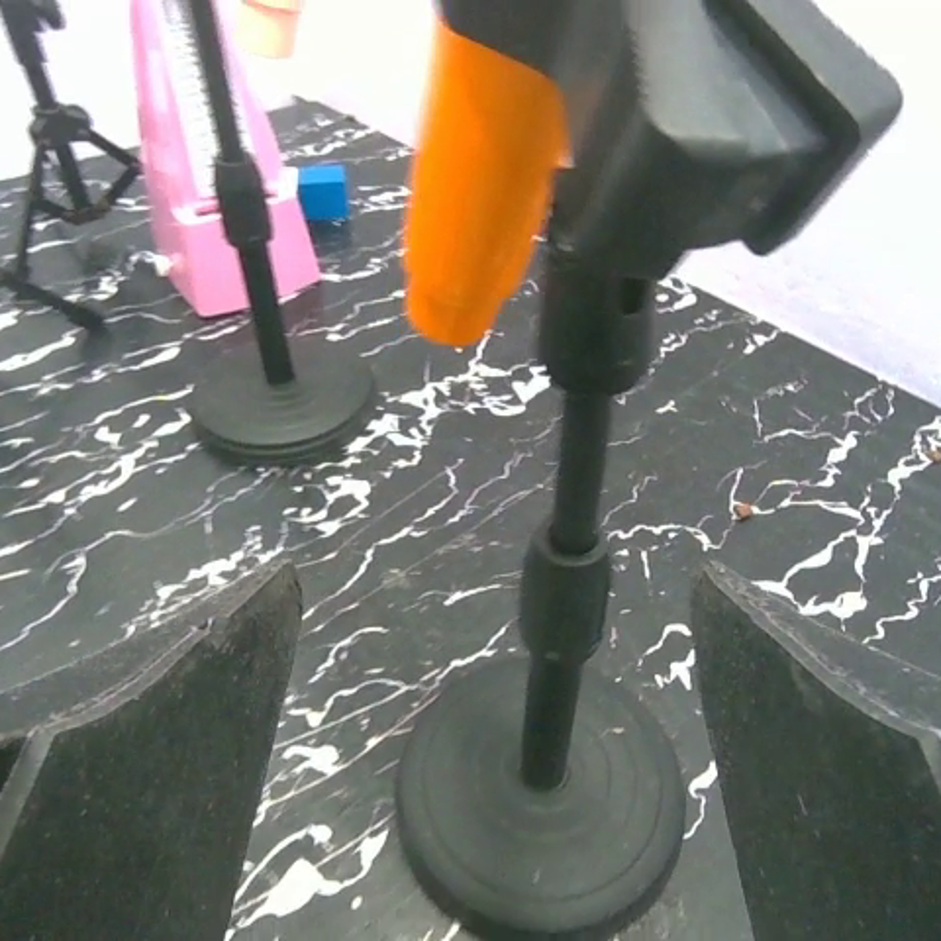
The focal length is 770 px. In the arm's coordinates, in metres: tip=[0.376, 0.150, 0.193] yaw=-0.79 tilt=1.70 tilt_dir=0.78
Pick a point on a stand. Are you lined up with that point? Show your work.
Stand: pixel (544, 814)
Spot straight below the gripper: (473, 898)
Gap right in the image ≈ 0.025 m
Gap up in the image ≈ 0.029 m
Image right, in the arm's axes = (cos(yaw), sin(yaw)) = (cos(-0.79), sin(-0.79)) = (0.704, -0.710)
Image up, in the arm's axes = (-sin(yaw), cos(yaw)) = (0.710, 0.704)
Move = gap right × image right + gap up × image up = 0.025 × (0.704, -0.710) + 0.029 × (0.710, 0.704) = (0.038, 0.003) m
Goal = tip + move = (0.376, 0.150) + (0.038, 0.003) = (0.414, 0.153) m
Distance to move = √(0.038² + 0.003²) = 0.038 m
Lined up (within 0.02 m)? 0.038 ≥ 0.02, so no
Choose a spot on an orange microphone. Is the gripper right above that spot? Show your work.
Orange microphone: pixel (495, 122)
Spot straight below the gripper: (473, 898)
Gap right in the image ≈ -0.002 m
Gap up in the image ≈ 0.052 m
Image right, in the arm's axes = (cos(yaw), sin(yaw)) = (cos(-0.79), sin(-0.79)) = (0.704, -0.710)
Image up, in the arm's axes = (-sin(yaw), cos(yaw)) = (0.710, 0.704)
Move = gap right × image right + gap up × image up = -0.002 × (0.704, -0.710) + 0.052 × (0.710, 0.704) = (0.036, 0.038) m
Goal = tip + move = (0.376, 0.150) + (0.036, 0.038) = (0.412, 0.188) m
Distance to move = √(0.036² + 0.038²) = 0.052 m
Lined up (within 0.02 m)? 0.052 ≥ 0.02, so no
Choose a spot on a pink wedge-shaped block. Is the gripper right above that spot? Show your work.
Pink wedge-shaped block: pixel (177, 132)
Spot straight below the gripper: (473, 898)
Gap right in the image ≈ -0.196 m
Gap up in the image ≈ 0.396 m
Image right, in the arm's axes = (cos(yaw), sin(yaw)) = (cos(-0.79), sin(-0.79)) = (0.704, -0.710)
Image up, in the arm's axes = (-sin(yaw), cos(yaw)) = (0.710, 0.704)
Move = gap right × image right + gap up × image up = -0.196 × (0.704, -0.710) + 0.396 × (0.710, 0.704) = (0.143, 0.418) m
Goal = tip + move = (0.376, 0.150) + (0.143, 0.418) = (0.519, 0.568) m
Distance to move = √(0.143² + 0.418²) = 0.442 m
Lined up (within 0.02 m)? 0.442 ≥ 0.02, so no
